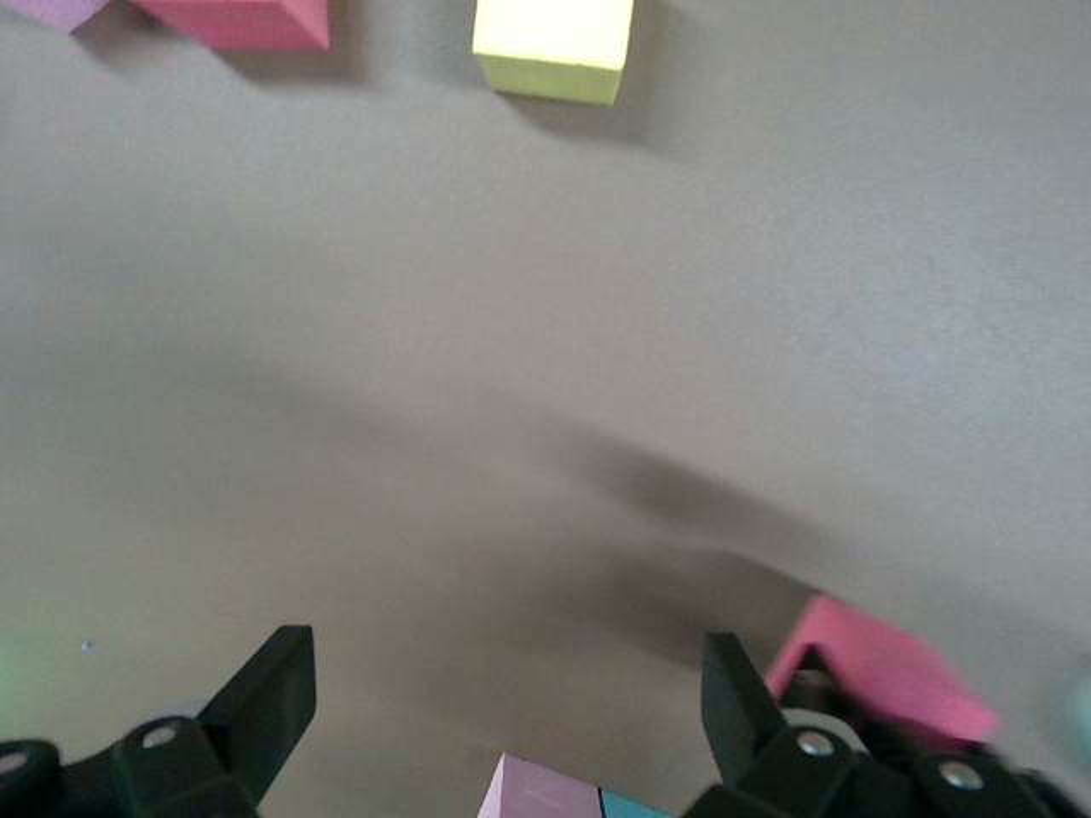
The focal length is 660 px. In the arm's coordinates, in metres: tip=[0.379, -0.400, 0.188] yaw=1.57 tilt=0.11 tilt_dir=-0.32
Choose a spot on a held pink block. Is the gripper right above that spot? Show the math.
Held pink block: at (878, 673)
Spot straight below the gripper: (543, 463)
Error right in the image ≈ 0.120 m
Error up in the image ≈ -0.040 m
Image right, in the arm's axes = (cos(yaw), sin(yaw)) = (cos(1.57), sin(1.57)) = (0.001, 1.000)
Image up, in the arm's axes = (-sin(yaw), cos(yaw)) = (-1.000, 0.001)
Move = error right × image right + error up × image up = 0.120 × (0.001, 1.000) + (-0.040) × (-1.000, 0.001) = (0.040, 0.120) m
New position = tip + move = (0.379, -0.400) + (0.040, 0.120) = (0.419, -0.280) m
Length of the move = √(0.040² + 0.120²) = 0.126 m
Lined up (within 0.02 m)? 0.126 ≥ 0.02, so no
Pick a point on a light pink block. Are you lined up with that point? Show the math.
Light pink block: at (541, 789)
Spot straight below the gripper: (543, 463)
Error right in the image ≈ -0.006 m
Error up in the image ≈ -0.193 m
Image right, in the arm's axes = (cos(yaw), sin(yaw)) = (cos(1.57), sin(1.57)) = (0.001, 1.000)
Image up, in the arm's axes = (-sin(yaw), cos(yaw)) = (-1.000, 0.001)
Move = error right × image right + error up × image up = -0.006 × (0.001, 1.000) + (-0.193) × (-1.000, 0.001) = (0.193, -0.006) m
New position = tip + move = (0.379, -0.400) + (0.193, -0.006) = (0.572, -0.406) m
Length of the move = √(0.193² + (-0.006)²) = 0.193 m
Lined up (within 0.02 m)? 0.193 ≥ 0.02, so no
